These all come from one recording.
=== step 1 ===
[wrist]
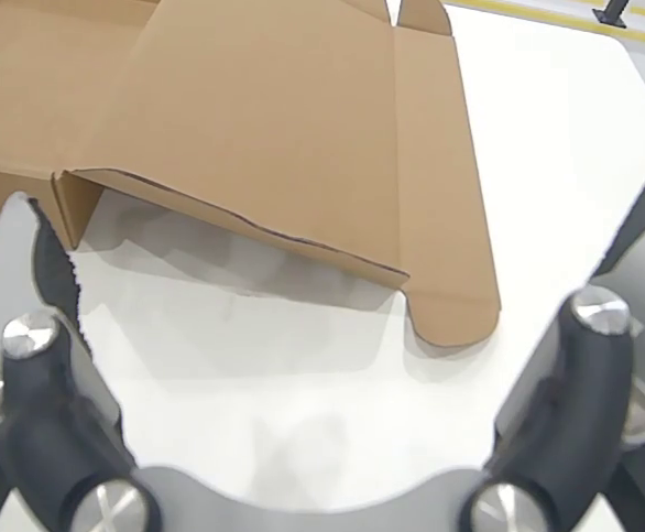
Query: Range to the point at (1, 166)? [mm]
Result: 262 mm
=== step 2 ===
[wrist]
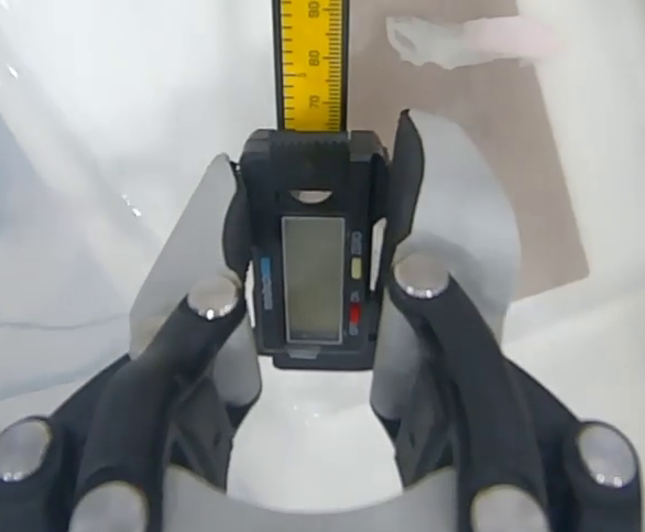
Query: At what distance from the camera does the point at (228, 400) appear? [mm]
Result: 96 mm
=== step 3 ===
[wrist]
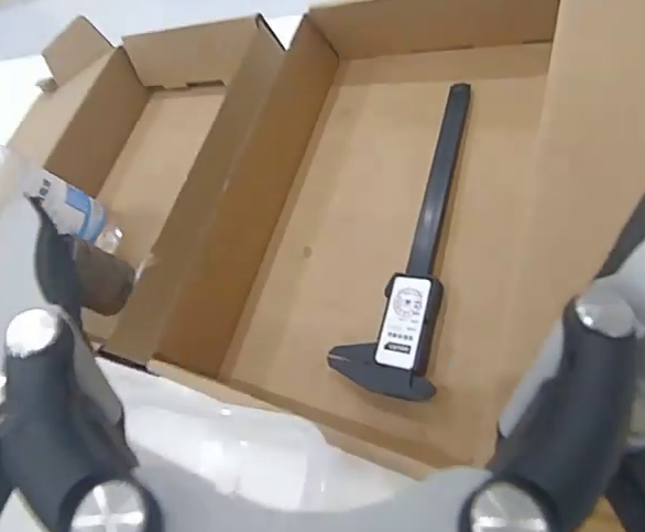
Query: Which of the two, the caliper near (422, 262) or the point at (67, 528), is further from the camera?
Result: The caliper near (422, 262)
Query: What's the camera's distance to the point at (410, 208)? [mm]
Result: 383 mm
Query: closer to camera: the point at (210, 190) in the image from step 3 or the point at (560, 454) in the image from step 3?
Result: The point at (560, 454) in the image from step 3
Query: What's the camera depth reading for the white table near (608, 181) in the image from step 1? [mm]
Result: 427 mm
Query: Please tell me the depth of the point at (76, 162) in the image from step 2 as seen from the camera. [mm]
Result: 167 mm
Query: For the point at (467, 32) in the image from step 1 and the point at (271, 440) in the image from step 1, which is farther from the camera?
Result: The point at (467, 32) in the image from step 1
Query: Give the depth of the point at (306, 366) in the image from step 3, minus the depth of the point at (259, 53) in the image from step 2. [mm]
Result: 226 mm
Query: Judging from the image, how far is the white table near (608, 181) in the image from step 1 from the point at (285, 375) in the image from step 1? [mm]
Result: 313 mm
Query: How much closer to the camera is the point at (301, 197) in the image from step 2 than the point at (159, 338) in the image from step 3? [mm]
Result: 246 mm
